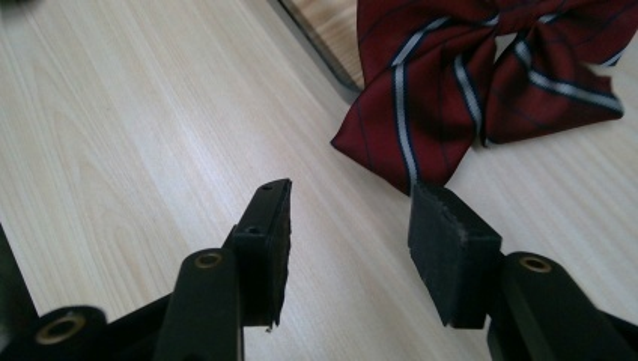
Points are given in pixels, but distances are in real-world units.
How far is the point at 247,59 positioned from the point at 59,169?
0.14m

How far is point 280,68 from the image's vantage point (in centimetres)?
19.8

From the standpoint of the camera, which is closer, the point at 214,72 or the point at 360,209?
the point at 360,209

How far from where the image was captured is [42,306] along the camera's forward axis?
20.2 cm

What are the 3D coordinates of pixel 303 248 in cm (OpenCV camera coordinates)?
(-0.9, 3.8, 18.2)

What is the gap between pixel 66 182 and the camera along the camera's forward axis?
211mm

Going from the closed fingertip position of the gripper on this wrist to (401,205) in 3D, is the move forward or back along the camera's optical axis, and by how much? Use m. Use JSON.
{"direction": "forward", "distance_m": 0.065}

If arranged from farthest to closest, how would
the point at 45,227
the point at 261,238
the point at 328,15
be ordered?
1. the point at 45,227
2. the point at 328,15
3. the point at 261,238

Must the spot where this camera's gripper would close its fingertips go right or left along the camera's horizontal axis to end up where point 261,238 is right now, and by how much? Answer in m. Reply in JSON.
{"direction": "left", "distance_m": 0.021}

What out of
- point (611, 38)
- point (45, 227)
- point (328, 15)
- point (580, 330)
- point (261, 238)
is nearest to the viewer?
point (580, 330)

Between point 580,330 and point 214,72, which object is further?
point 214,72

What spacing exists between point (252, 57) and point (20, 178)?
17.6 centimetres

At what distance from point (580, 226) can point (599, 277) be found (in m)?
0.03

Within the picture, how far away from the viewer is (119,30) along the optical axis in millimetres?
221

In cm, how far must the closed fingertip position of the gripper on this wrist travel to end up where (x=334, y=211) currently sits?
7.0

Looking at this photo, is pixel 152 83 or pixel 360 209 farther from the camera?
pixel 152 83

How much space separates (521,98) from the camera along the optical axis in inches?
6.15

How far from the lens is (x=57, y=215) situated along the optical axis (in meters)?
0.21

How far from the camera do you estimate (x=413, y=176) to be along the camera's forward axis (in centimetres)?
16.1

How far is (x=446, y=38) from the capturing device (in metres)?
0.14

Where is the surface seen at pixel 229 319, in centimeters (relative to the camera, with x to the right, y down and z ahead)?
(-1.4, 2.2, 5.2)

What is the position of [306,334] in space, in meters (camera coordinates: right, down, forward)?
(-0.007, 0.083, 0.176)

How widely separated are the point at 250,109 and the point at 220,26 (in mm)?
60

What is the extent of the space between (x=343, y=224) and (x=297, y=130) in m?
0.06

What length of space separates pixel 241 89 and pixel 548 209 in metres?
0.18

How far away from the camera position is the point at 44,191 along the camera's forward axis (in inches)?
8.40

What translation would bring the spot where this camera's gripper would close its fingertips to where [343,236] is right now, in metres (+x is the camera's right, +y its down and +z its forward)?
(0.005, 0.024, 0.067)
